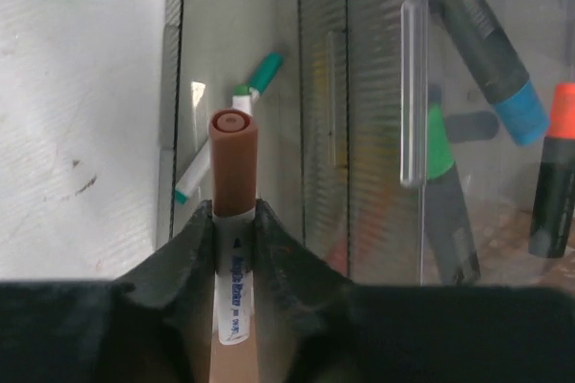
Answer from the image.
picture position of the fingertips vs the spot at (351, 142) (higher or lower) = lower
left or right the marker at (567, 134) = right
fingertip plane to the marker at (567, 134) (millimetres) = 79
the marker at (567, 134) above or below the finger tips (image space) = above
